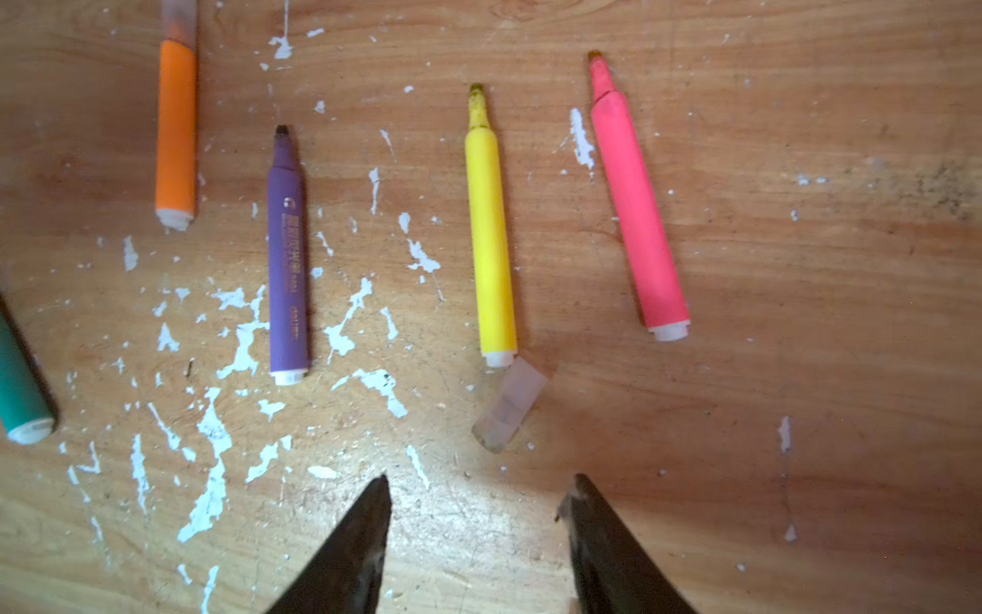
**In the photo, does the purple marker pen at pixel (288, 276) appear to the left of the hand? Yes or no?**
Yes

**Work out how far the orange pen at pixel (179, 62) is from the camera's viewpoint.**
Approx. 0.193 m

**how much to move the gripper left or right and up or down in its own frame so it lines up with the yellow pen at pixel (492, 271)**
0.007 m to the right / 0.031 m up

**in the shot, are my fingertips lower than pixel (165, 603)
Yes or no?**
No

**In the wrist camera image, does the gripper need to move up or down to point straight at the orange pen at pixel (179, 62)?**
Up

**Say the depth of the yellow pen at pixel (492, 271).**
Approx. 0.145 m

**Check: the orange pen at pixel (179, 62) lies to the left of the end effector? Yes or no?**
Yes

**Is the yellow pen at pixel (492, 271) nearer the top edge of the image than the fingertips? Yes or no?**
Yes

